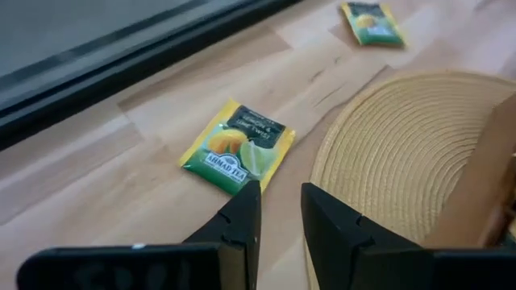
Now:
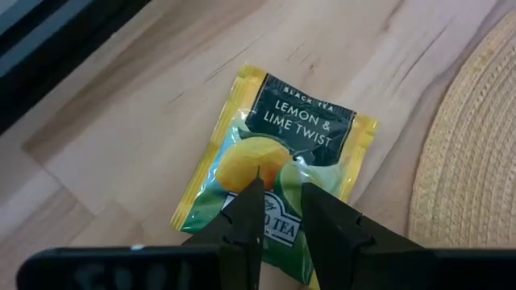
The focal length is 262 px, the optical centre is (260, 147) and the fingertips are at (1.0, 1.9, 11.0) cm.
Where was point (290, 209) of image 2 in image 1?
[243, 166]
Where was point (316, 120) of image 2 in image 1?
[263, 126]
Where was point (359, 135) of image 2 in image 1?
[286, 137]
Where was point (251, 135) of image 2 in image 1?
[228, 128]
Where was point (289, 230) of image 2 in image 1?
[240, 176]
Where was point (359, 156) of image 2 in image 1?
[286, 147]
